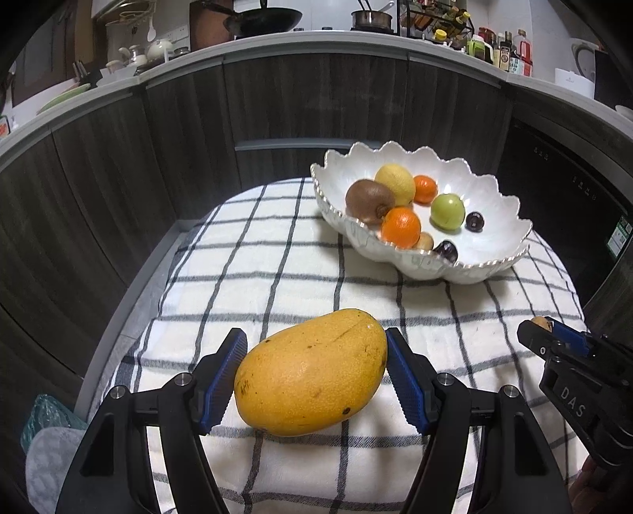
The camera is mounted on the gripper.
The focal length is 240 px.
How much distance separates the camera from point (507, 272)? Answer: 24.4 cm
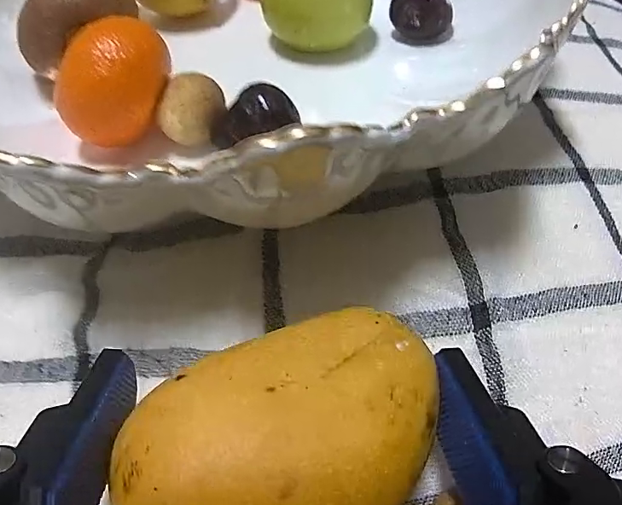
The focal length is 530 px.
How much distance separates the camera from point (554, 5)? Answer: 15.1 cm
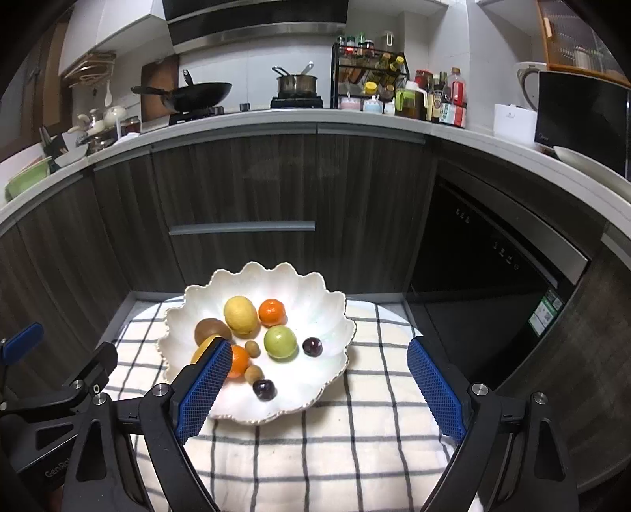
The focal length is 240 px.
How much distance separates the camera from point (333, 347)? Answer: 33.8 cm
